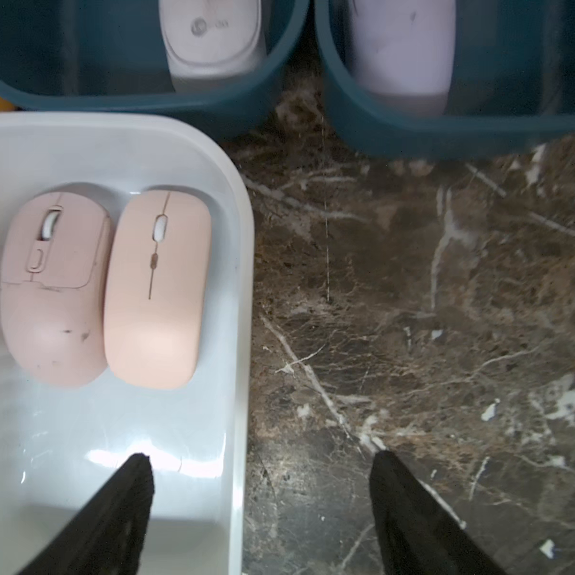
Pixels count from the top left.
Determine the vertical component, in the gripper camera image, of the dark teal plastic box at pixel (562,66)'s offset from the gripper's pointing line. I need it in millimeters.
Up: 111 mm.
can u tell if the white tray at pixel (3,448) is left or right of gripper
Left.
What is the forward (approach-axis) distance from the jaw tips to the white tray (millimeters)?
72 mm.
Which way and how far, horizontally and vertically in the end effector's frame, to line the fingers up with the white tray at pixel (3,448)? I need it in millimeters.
Left: 160 mm, down: 84 mm.
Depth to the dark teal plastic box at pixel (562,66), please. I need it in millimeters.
189 mm.
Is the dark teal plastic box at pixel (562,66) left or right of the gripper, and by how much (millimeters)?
Right: 174 mm.
